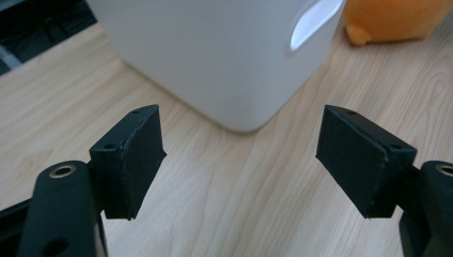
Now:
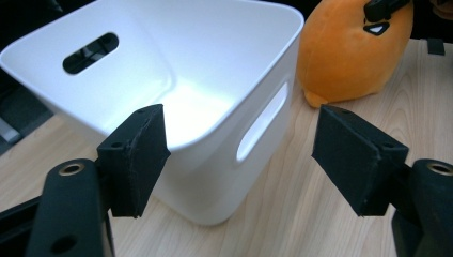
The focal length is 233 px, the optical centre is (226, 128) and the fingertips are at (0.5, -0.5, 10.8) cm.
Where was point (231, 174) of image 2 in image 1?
[283, 60]
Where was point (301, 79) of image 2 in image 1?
[348, 10]
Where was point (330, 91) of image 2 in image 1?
[377, 24]
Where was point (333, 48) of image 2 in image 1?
out of view
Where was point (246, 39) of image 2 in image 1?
out of view
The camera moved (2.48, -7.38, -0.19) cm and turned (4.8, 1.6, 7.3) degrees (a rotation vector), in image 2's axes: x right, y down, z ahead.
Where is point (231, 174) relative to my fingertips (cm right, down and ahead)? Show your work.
Same point in image 1: (283, 60)
Lens distortion: small
With the camera's turn undone = (283, 60) rotated by (-4.8, -1.6, -7.3) degrees = (267, 75)
Shift in y = 75 - 174 = -99 px
Pixels from centre = 75 - 128 = -53 px
Depth = (focal length * move down - pixels from centre * move ahead) / shift = (233 * (-7.38) - (-53) * (-0.19)) / (-99) = (-1719.54 - 10.07) / (-99) = -1729.61 / (-99) = 17.5 cm
Right of the camera = (x - centre x) * depth / focal length = (231 - 226) * 17.5 / 233 = 0.4 cm
Down from the camera = (y - centre y) * depth / focal length = (174 - 128) * 17.5 / 233 = 3.5 cm
From the fingertips = (right, down, depth) - fingertips = (0.4, 3.5, 17.5) - (0.5, -0.5, 10.8) = (-0.1, 4.0, 6.7) cm
If I closed now, would that point be between the fingertips? no
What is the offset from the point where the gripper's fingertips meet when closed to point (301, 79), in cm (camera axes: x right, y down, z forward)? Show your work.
Same point in image 1: (348, 10)
Lens distortion: small
With the camera's turn undone = (348, 10) rotated by (-4.8, -1.6, -7.3) degrees = (321, 22)
Shift in y = 22 - 79 = -57 px
Pixels from centre = 22 - 128 = -106 px
Depth = (focal length * move down - pixels from centre * move ahead) / shift = (233 * (-7.38) - (-106) * (-0.19)) / (-57) = (-1719.54 - 20.14) / (-57) = -1739.68 / (-57) = 30.5 cm
Right of the camera = (x - centre x) * depth / focal length = (301 - 226) * 30.5 / 233 = 9.8 cm
Down from the camera = (y - centre y) * depth / focal length = (79 - 128) * 30.5 / 233 = -6.4 cm
From the fingertips = (right, down, depth) - fingertips = (9.8, -6.4, 30.5) - (0.5, -0.5, 10.8) = (9.3, -5.9, 19.7) cm
If I closed now, would that point be between the fingertips? no
